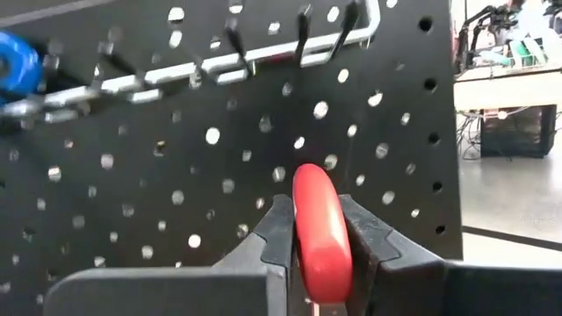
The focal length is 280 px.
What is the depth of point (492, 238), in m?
1.64
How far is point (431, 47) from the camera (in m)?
0.14
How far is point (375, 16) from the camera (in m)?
0.14
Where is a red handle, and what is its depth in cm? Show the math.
Pixel: (327, 266)
Edges: (298, 236), (346, 230)
Apparent size = √((346 - 298)² + (236 - 230)²) = 48 px
Real size ≈ 1.3 cm
Distance from the camera = focal length × real size / apparent size = 280 × 1.3 / 48 = 7.6 cm
